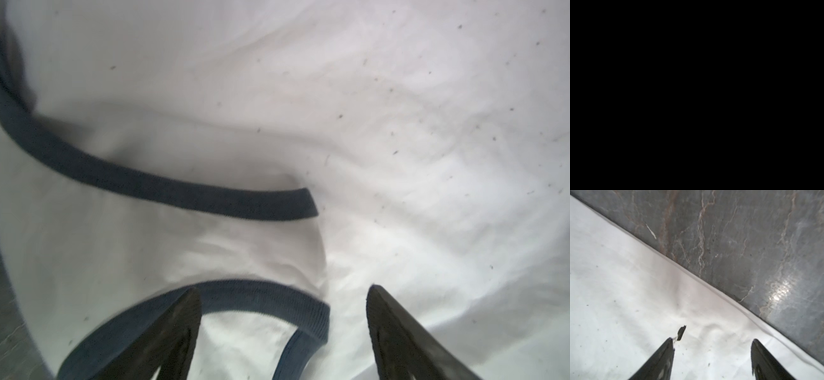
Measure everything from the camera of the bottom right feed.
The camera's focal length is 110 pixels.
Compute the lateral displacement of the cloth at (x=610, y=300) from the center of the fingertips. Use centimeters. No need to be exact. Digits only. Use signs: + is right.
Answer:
-12
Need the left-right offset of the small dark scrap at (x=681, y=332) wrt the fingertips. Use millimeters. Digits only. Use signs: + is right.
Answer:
-35
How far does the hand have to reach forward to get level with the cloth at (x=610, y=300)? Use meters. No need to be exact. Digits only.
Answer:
0.05
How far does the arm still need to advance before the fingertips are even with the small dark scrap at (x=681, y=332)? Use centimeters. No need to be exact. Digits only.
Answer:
3
